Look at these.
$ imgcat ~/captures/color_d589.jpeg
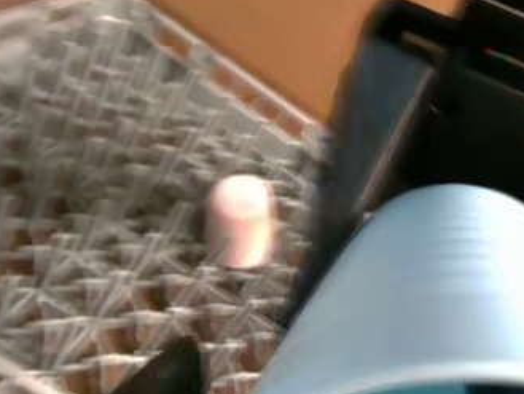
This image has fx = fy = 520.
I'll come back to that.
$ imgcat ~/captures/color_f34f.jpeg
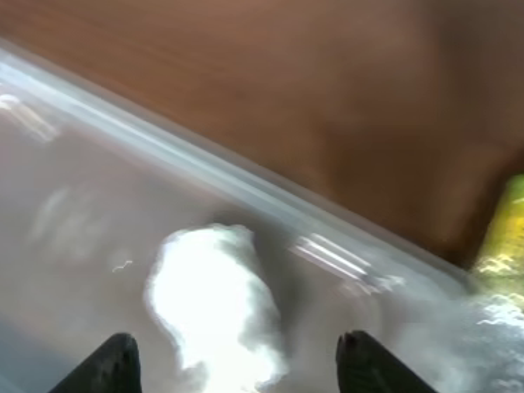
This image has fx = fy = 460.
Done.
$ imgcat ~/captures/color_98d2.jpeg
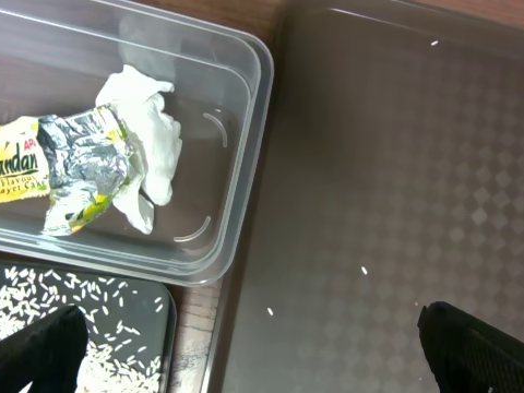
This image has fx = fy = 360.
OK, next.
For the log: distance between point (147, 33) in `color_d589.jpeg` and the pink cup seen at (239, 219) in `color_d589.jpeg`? 345 millimetres.
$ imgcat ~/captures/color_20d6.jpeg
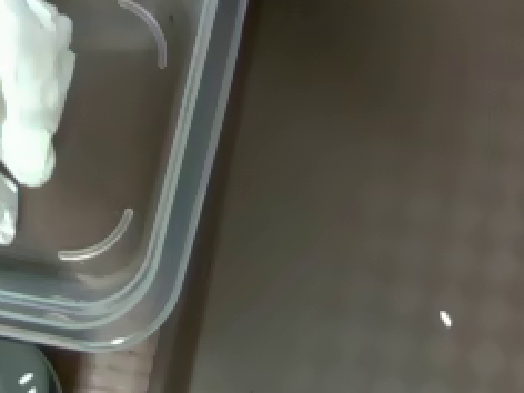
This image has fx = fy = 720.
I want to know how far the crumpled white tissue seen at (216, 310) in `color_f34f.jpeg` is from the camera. 212 millimetres.
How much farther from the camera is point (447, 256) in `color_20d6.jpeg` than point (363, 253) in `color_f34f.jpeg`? 38 millimetres.
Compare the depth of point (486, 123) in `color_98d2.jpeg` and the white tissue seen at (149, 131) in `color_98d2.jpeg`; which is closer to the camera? The white tissue seen at (149, 131) in `color_98d2.jpeg`.
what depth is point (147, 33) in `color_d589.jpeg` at 729 millimetres.
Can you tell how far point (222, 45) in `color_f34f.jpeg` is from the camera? 275 millimetres.
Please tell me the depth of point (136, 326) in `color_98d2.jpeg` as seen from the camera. 250 millimetres.
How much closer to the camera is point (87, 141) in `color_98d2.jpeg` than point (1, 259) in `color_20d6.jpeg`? 35 millimetres.
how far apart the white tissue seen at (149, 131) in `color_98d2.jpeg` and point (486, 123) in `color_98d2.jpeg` 272 millimetres.
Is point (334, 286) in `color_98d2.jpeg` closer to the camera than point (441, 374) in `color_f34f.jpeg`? No.
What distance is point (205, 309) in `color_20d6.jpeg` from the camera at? 266 millimetres.
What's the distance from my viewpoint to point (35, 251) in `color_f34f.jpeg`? 268 millimetres.
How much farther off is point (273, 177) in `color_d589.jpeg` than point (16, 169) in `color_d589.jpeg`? 175 millimetres.
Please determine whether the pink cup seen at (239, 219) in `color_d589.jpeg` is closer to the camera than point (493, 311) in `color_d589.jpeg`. No.
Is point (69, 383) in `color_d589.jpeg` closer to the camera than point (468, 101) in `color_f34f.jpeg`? No.
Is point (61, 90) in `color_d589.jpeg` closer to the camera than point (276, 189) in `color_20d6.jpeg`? No.
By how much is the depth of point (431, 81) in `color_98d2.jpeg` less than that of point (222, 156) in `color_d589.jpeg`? 409 millimetres.
